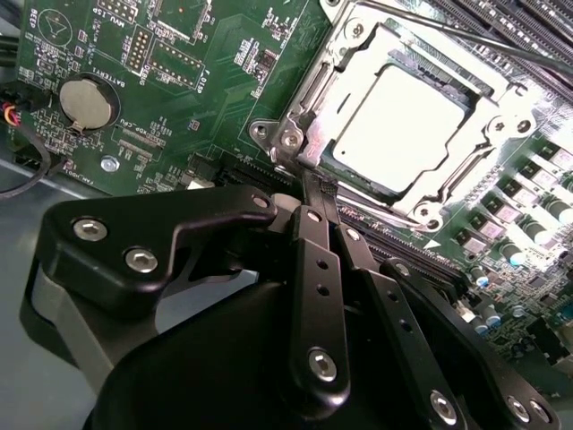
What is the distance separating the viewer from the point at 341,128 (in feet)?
0.463

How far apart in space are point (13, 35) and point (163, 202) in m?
0.120

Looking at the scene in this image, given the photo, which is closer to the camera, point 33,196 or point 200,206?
point 200,206

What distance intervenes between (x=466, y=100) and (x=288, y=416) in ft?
0.430

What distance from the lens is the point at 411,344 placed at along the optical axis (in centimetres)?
7.8

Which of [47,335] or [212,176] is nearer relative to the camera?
[47,335]

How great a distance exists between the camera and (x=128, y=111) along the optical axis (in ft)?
0.480

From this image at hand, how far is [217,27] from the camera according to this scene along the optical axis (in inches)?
5.10

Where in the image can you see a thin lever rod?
(501, 46)

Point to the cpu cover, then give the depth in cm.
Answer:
(488, 117), 13.8 cm

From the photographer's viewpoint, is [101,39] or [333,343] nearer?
[333,343]

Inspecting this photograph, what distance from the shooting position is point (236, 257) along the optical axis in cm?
10.9

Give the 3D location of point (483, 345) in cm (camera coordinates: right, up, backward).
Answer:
(5.2, -3.5, -9.3)

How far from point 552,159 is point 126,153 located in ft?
0.597

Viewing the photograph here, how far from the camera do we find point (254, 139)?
150mm

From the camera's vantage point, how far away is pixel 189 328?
0.068 m

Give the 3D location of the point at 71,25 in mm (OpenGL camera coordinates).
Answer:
(-80, 70, -130)

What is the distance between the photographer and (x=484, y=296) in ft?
0.643
